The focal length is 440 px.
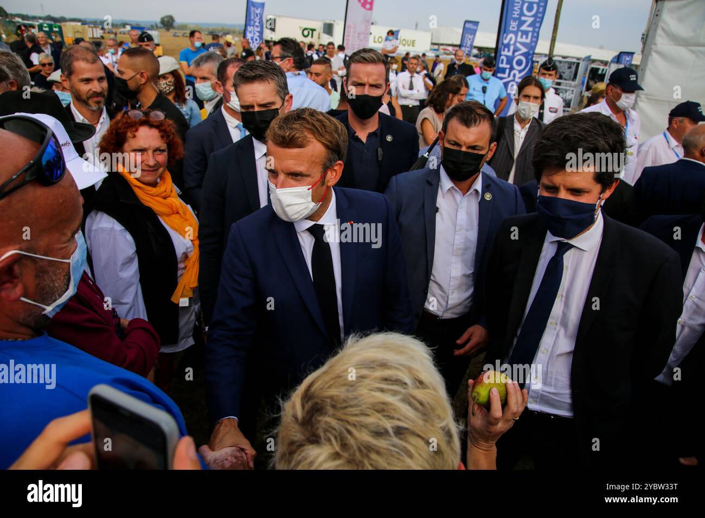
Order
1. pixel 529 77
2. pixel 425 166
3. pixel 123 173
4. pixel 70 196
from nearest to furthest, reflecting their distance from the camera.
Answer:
pixel 70 196, pixel 123 173, pixel 425 166, pixel 529 77

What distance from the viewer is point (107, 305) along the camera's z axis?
235 centimetres

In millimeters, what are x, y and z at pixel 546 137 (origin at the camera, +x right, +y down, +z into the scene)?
(995, -623, 2234)

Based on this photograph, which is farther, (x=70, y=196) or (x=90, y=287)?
(x=90, y=287)

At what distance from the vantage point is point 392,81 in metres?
12.8

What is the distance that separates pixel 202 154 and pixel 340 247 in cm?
224

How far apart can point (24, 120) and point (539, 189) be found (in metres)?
2.19

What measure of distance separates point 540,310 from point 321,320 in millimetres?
1111

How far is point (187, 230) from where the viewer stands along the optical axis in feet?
10.7

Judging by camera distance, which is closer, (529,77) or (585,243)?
(585,243)

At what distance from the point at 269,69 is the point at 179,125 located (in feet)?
5.10

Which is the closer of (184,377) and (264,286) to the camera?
(264,286)

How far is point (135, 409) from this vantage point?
749mm

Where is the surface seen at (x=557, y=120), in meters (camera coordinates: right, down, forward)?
(1.08, -0.73, 2.31)

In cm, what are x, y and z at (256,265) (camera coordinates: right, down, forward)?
(-46, 3, 208)

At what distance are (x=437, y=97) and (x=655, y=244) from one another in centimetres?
423

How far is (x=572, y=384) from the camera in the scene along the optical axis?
85.2 inches

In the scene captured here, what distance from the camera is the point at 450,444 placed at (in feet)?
3.64

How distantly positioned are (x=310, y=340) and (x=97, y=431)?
1.36 meters

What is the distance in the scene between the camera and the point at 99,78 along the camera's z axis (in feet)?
13.1

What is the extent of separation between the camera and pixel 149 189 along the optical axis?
2.97 meters

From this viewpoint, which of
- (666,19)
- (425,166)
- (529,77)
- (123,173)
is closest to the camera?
(123,173)

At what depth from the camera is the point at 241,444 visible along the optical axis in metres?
1.72
